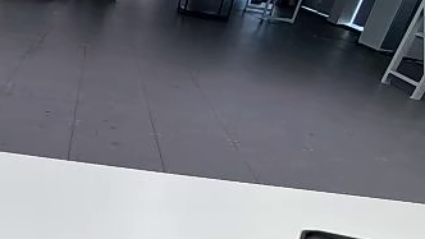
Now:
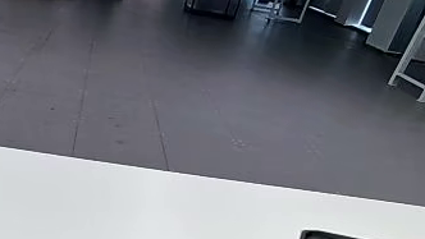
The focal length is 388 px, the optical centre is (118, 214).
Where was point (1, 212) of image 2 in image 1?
out of view
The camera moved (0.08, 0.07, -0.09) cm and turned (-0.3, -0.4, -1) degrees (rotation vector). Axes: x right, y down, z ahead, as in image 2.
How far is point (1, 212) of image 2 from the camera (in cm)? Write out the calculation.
Match in image 1: out of view, so can't triangulate
Estimated depth ~ 32.9 cm
